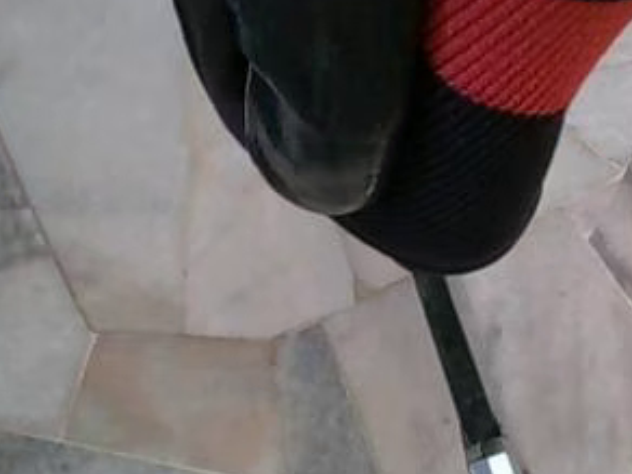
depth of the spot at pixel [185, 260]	28.4 inches
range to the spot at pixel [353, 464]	30.3 inches
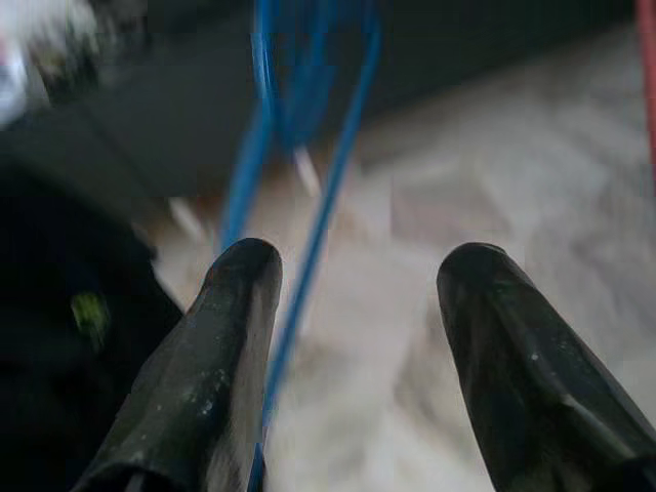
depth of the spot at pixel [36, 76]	32.6 inches
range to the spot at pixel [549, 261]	32.8 inches
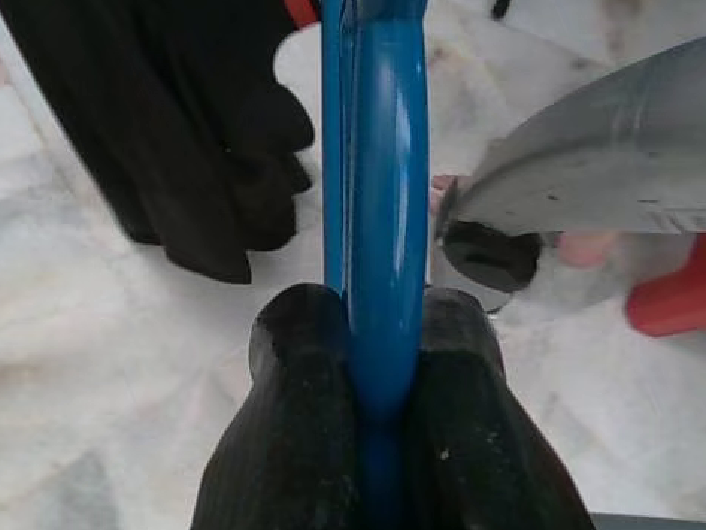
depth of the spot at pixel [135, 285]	29.9 inches
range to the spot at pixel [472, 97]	36.3 inches
